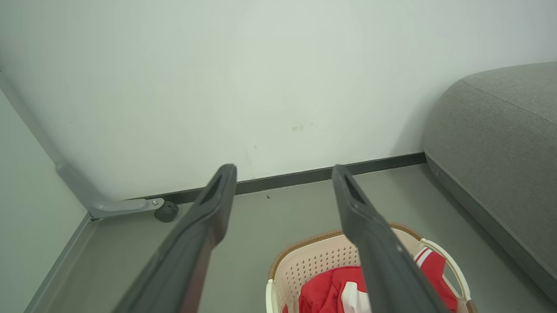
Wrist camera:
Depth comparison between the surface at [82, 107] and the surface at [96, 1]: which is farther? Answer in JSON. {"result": "surface at [82, 107]"}
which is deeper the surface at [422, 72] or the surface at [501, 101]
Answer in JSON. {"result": "surface at [422, 72]"}
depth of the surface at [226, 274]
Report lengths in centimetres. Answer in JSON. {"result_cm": 56.1}
